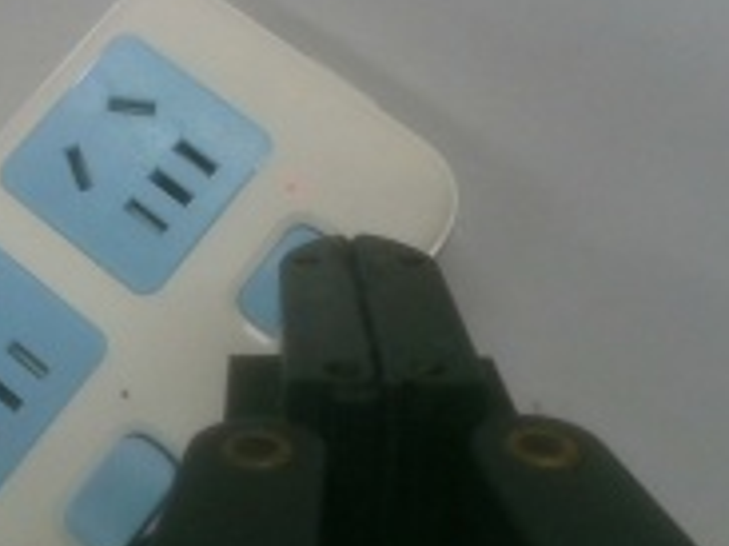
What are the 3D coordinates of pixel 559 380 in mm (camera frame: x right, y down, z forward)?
(36, 20, 168)

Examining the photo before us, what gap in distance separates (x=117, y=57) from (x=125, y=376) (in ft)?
0.177

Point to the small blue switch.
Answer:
(264,284)

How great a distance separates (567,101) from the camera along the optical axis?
17.9 centimetres

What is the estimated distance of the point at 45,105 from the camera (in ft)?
0.459

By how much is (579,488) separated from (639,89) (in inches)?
5.06

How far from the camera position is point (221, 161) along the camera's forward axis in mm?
140

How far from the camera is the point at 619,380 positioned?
16.9cm

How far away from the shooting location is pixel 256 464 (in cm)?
7.1

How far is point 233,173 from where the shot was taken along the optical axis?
140 mm

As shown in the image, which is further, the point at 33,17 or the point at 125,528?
the point at 33,17

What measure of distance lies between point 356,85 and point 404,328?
0.097m

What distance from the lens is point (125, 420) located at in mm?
131

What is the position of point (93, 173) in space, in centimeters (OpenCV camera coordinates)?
(-4.5, -1.6, 13.8)

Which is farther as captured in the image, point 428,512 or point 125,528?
point 125,528

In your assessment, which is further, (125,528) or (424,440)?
(125,528)

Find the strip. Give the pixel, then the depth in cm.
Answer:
[29, 308], 13.3 cm

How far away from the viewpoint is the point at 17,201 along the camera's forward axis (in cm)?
13.6

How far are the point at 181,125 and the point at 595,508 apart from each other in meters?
0.097
